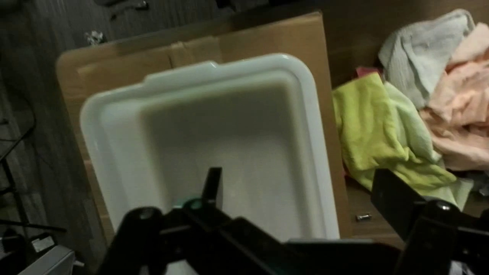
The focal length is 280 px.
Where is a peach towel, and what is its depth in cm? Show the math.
Location: (455, 113)
Opposite edges: (454, 52), (454, 170)
Apparent size = 170 − 52 = 118 px
Physical size ≈ 23.3 cm
Distance = focal length × physical size / apparent size = 280 × 23.3 / 118 = 55.3 cm
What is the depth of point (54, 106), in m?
1.650
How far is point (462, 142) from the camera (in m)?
0.545
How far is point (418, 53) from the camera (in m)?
0.530
